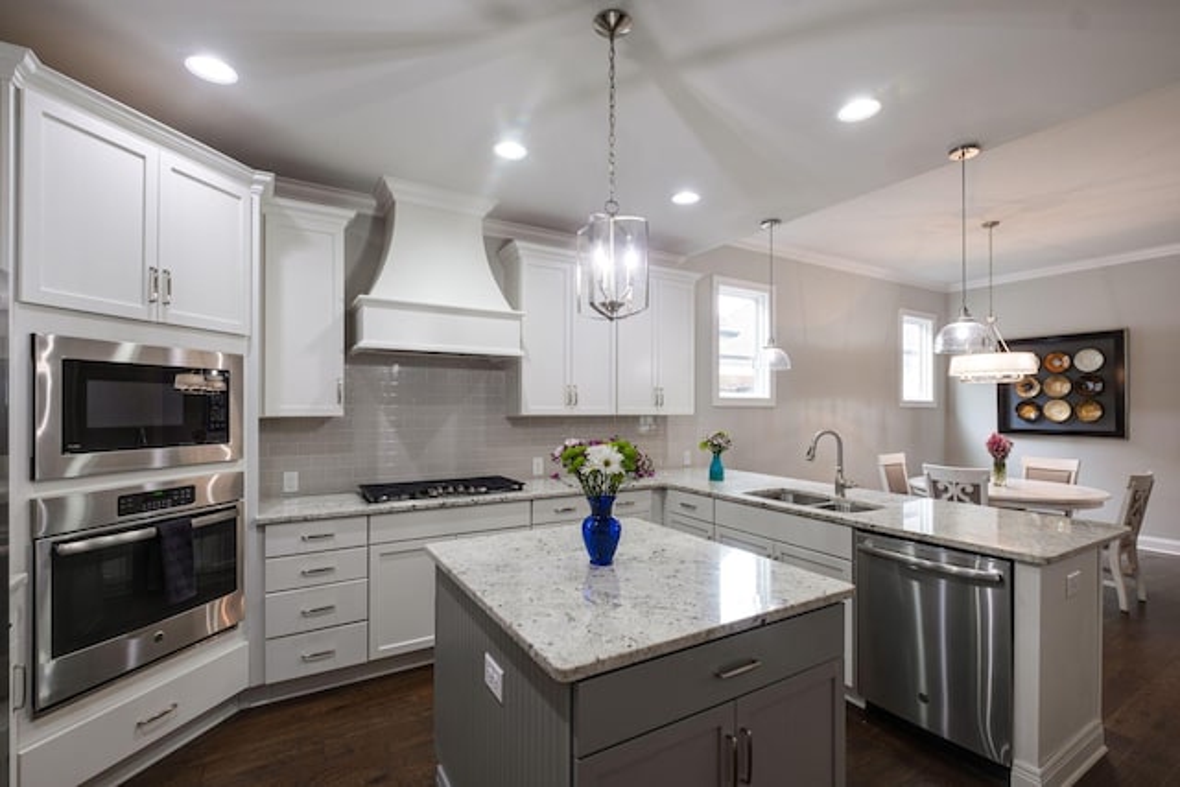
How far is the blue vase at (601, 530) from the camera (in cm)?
177.2
